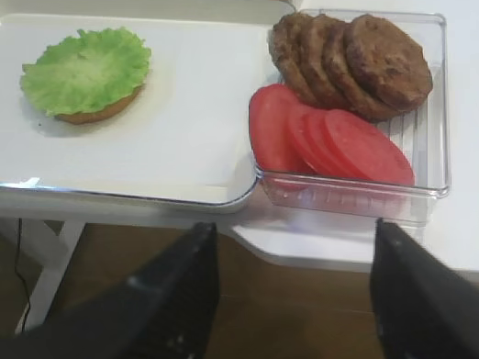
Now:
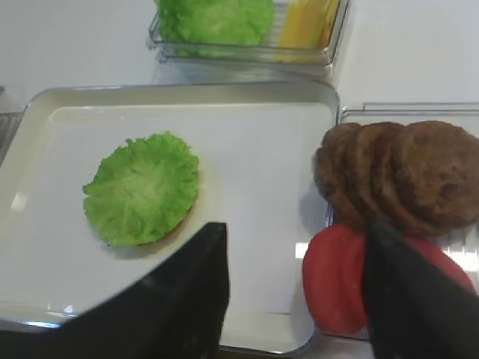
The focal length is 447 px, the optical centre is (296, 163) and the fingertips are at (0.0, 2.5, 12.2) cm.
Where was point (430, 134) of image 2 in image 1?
[380, 25]
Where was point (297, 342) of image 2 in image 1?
[237, 193]
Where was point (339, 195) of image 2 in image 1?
[291, 62]
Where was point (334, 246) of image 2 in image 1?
[282, 101]
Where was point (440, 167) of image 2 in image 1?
[386, 54]
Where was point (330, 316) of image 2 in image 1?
[273, 159]
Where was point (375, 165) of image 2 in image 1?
[328, 42]
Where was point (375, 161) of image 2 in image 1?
[328, 40]
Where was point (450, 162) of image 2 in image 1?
[395, 53]
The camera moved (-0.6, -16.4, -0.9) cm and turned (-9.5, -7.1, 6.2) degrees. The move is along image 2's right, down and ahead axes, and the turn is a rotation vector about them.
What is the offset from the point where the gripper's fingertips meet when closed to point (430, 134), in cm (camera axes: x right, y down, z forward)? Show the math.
Same point in image 1: (380, 25)
Lens distortion: small
With the camera's turn undone = (380, 25) rotated by (9.5, 7.1, -6.2) degrees = (426, -80)
Shift in y = -80 − 134 = -214 px
Pixels from centre = -80 − 163 = -243 px
Depth = (focal length × move down − pixels from centre × move ahead) ÷ shift = (447 × (-16.4) − (-243) × (-0.9)) ÷ (-214) = (-7330.8 − 218.7) ÷ (-214) = -7549.5 ÷ (-214) = 35.3 cm
Right of the camera = (x − centre x) × depth ÷ focal length = (430 − 296) × 35.3 ÷ 447 = 10.6 cm
Down from the camera = (y − centre y) × depth ÷ focal length = (134 − 163) × 35.3 ÷ 447 = -2.3 cm
From the fingertips = (right, down, depth) − fingertips = (10.6, -2.3, 35.3) − (0.0, 2.5, 12.2) = (10.6, -4.8, 23.1) cm
Between the fingers? no
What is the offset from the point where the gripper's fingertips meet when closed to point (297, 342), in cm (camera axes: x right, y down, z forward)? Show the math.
Same point in image 1: (237, 193)
Lens distortion: small
With the camera's turn undone = (237, 193) rotated by (9.5, 7.1, -6.2) degrees = (292, 122)
Shift in y = 122 − 342 = -220 px
Pixels from centre = 122 − 163 = -41 px
Depth = (focal length × move down − pixels from centre × move ahead) ÷ shift = (447 × (-16.4) − (-41) × (-0.9)) ÷ (-220) = (-7330.8 − 36.9) ÷ (-220) = -7367.7 ÷ (-220) = 33.5 cm
Right of the camera = (x − centre x) × depth ÷ focal length = (297 − 296) × 33.5 ÷ 447 = 0.1 cm
Down from the camera = (y − centre y) × depth ÷ focal length = (342 − 163) × 33.5 ÷ 447 = 13.4 cm
From the fingertips = (right, down, depth) − fingertips = (0.1, 13.4, 33.5) − (0.0, 2.5, 12.2) = (0.1, 10.9, 21.3) cm
Between the fingers? no
